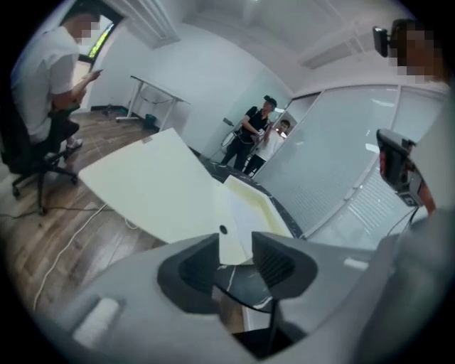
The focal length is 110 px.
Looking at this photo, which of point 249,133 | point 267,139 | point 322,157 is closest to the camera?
point 322,157

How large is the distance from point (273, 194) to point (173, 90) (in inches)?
101.47

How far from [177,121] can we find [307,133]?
7.524 feet

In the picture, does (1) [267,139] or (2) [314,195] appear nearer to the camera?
(2) [314,195]

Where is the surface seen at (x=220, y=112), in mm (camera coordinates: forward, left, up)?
(1900, 235, 1353)

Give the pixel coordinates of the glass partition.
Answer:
[313, 149]

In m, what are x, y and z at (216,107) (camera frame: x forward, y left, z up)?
(1.852, 0.303, 1.442)

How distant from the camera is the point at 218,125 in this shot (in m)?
2.017

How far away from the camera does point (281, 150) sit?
1.343 m

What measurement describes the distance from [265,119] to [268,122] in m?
0.121

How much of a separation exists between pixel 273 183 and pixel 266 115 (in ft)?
3.610

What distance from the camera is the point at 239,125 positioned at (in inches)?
75.62

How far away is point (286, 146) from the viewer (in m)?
1.307

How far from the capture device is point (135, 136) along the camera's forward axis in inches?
52.47

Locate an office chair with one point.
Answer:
(29, 153)

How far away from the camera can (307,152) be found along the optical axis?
37.32 inches

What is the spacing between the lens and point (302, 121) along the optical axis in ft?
3.989

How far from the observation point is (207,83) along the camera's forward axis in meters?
1.610

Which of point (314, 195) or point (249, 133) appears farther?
point (249, 133)
